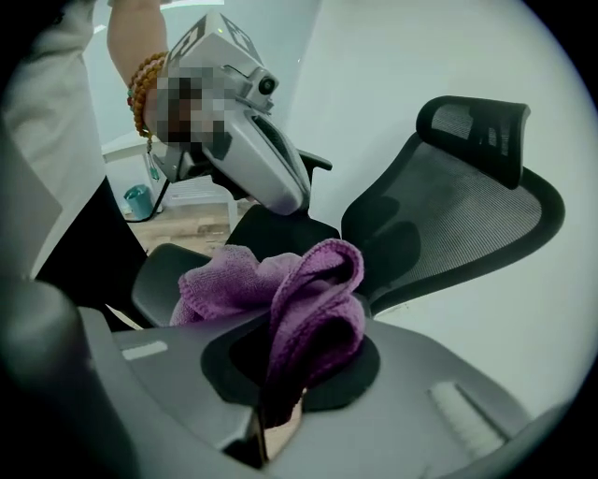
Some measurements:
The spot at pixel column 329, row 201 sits 106 centimetres from the camera.
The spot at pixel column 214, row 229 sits 115 centimetres from the camera.
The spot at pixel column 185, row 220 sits 115 centimetres from the camera.
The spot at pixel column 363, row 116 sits 66 centimetres from the camera.
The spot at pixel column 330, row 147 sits 98 centimetres from the camera.
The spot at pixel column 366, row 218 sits 42 centimetres from the camera.
